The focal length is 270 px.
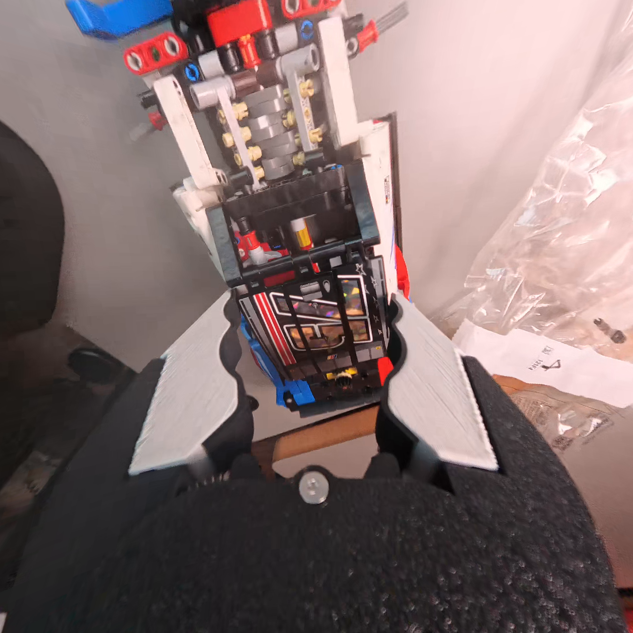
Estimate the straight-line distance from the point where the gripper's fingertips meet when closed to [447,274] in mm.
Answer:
119

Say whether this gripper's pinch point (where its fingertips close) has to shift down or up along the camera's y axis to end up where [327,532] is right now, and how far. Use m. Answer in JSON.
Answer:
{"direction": "down", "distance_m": 0.052}

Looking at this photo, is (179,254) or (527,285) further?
(179,254)

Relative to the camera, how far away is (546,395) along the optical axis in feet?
0.705

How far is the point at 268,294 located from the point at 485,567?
0.362ft

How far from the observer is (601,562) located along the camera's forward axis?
46 mm

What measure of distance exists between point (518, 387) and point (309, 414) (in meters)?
0.168

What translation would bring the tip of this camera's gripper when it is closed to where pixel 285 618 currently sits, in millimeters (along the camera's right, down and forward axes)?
(-4, 57, -115)

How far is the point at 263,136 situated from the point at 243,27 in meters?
0.033

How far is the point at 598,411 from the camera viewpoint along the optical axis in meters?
0.215

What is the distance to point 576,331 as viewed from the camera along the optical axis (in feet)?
0.595

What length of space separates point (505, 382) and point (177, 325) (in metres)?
0.285

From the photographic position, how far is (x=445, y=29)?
13.0 cm

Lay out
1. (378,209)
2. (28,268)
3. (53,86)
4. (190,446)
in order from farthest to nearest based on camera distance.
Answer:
1. (28,268)
2. (53,86)
3. (378,209)
4. (190,446)

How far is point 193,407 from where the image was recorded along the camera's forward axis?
7.2 centimetres

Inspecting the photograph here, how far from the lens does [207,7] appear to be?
0.305ft

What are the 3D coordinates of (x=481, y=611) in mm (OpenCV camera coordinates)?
(24, 42, 38)

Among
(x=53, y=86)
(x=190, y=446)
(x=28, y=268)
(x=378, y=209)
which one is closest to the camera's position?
(x=190, y=446)

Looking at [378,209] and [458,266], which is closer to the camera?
[378,209]

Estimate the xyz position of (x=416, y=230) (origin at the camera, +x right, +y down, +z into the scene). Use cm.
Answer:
(7.1, -6.1, 18.9)

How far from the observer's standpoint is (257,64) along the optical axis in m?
0.105

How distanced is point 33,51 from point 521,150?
0.895 feet

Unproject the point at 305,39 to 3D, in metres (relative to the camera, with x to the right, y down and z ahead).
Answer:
(-0.004, -0.106, 0.102)

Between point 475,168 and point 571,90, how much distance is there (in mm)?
53

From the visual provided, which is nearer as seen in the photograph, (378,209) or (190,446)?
(190,446)

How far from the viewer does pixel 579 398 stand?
21.2cm

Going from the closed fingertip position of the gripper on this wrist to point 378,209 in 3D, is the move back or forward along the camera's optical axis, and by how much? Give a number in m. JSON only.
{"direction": "back", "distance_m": 0.030}
